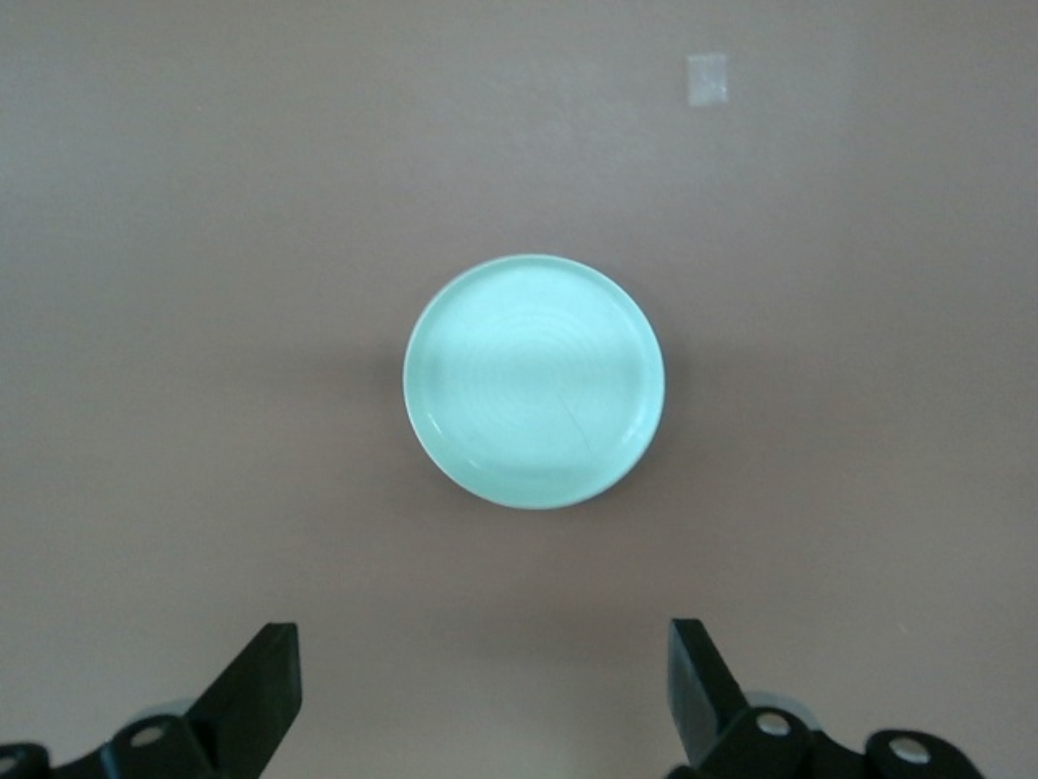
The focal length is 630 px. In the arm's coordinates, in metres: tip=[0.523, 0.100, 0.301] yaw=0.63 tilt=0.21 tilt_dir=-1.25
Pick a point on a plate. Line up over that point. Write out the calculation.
Plate: at (536, 361)
Going straight down, the gripper lands at: (536, 362)
Offset right in the picture ~ 0.000 m
Offset up in the picture ~ 0.001 m
Picture right, in the arm's axes = (cos(yaw), sin(yaw)) = (cos(0.63), sin(0.63)) = (0.808, 0.589)
Picture up, in the arm's axes = (-sin(yaw), cos(yaw)) = (-0.589, 0.808)
Move = offset right * picture right + offset up * picture up = 0.000 * (0.808, 0.589) + 0.001 * (-0.589, 0.808) = (-0.001, 0.001) m
New position = tip + move = (0.523, 0.100) + (-0.001, 0.001) = (0.522, 0.101) m
Distance to move = sqrt((-0.001)**2 + 0.001**2) = 0.001 m
Lined up before the move (within 0.02 m)? 0.001 < 0.02, so yes
